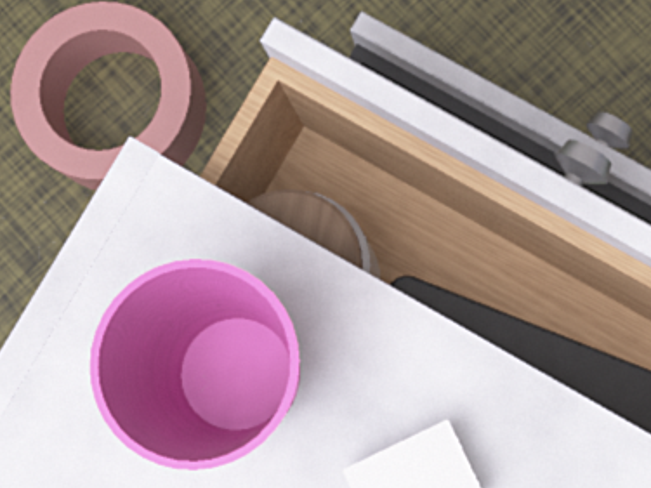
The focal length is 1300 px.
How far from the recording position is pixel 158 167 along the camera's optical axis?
0.56 m

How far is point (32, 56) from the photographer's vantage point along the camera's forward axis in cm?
82.1

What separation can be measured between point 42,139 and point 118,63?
0.08 metres

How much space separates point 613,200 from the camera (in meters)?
0.71

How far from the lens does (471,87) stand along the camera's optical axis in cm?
70.1

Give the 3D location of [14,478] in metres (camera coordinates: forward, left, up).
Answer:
(0.547, 0.128, -0.097)

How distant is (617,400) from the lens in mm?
642

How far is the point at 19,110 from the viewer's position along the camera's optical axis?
81.6 centimetres

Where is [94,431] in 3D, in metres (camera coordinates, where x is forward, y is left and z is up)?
(0.546, 0.095, -0.078)

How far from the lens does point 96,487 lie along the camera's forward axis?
0.54m

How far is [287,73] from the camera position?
59.8 cm

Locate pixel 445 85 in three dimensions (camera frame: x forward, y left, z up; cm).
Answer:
(71.2, -6.5, 8.6)

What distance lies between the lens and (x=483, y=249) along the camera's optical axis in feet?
2.19
